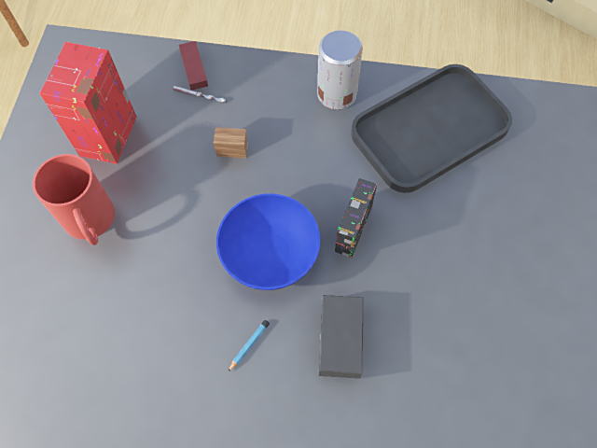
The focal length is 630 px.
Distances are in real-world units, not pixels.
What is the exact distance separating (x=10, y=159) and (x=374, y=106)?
0.588 metres

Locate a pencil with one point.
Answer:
(249, 344)

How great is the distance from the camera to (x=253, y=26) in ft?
7.114

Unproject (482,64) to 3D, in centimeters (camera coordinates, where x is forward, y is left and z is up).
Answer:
(209.3, -61.0, 52.7)

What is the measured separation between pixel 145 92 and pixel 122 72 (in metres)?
0.060

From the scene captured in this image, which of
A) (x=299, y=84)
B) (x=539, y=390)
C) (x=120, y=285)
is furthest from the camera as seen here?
(x=299, y=84)

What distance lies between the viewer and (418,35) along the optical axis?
214.7 centimetres

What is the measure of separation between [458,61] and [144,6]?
1.100 meters

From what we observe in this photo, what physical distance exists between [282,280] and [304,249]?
58mm

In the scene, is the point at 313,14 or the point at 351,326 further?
the point at 313,14

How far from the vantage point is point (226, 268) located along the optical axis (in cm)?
87.7

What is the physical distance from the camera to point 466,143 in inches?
39.75

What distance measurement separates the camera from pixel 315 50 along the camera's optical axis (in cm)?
212.3

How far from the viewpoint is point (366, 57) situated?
2109 mm

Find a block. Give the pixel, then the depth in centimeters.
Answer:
[230, 142], 96.9 centimeters

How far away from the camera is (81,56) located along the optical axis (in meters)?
0.883

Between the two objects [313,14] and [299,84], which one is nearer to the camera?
[299,84]

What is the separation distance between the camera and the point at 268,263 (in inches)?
36.46

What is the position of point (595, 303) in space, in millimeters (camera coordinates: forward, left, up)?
(901, -424, -114)
